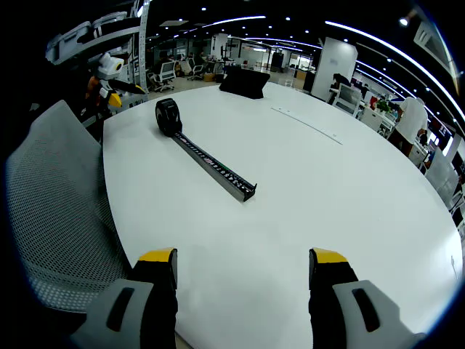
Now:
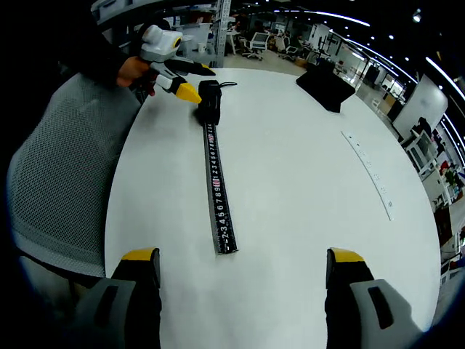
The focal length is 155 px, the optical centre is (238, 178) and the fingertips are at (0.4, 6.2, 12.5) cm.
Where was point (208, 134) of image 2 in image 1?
[180, 138]
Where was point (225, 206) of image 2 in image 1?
[234, 175]
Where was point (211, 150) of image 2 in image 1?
[191, 148]
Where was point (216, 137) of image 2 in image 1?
[188, 138]
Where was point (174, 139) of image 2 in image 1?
[152, 151]
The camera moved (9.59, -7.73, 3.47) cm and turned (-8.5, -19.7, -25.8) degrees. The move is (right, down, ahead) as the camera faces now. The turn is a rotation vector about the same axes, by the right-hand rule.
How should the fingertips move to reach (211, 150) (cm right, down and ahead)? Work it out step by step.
Match in image 1: (191, 148)
Lens distortion: small
Corrected for the turn = (191, 148) rotated by (8.5, 19.7, 25.8) degrees = (266, 119)
Parallax in x = 266 - 211 = 55 px
Pixels from centre = 266 - 238 = 28 px
Depth = (focal length * move right - pixels from centre * move ahead) / parallax = (155 * 9.59 - 28 * 3.47) / 55 = (1486.45 - 97.16) / 55 = 1389.29 / 55 = 25.3 cm
Right of the camera = (x - centre x) * depth / focal length = (211 - 238) * 25.3 / 155 = -4.4 cm
Down from the camera = (y - centre y) * depth / focal length = (150 - 178) * 25.3 / 155 = -4.6 cm
From the fingertips = (right, down, depth) - fingertips = (-4.4, -4.6, 25.3) - (0.4, 6.2, 12.5) = (-4.8, -10.8, 12.8) cm
Between the fingers? no
